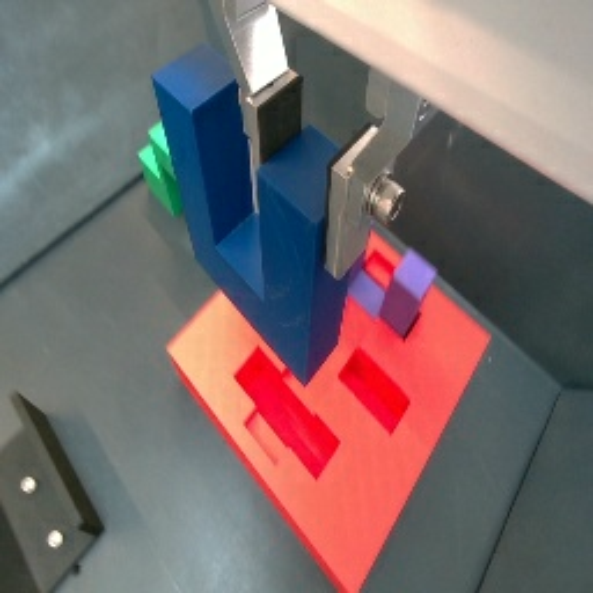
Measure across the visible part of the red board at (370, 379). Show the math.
Real size ≈ 24.3 cm
Opposite edges: (249, 470), (461, 311)
Size in the image = √((461 − 249)² + (470 − 311)²) = 265 px
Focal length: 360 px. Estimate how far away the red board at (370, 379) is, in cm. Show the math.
Depth = focal length × real size ÷ size in the image = 360 × 24.3 ÷ 265 = 33.0 cm
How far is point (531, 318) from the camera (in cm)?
39.3
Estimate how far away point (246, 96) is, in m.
0.133
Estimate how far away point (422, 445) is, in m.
0.319
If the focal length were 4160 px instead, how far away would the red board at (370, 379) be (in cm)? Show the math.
Depth = focal length × real size ÷ size in the image = 4160 × 24.3 ÷ 265 = 381.5 cm
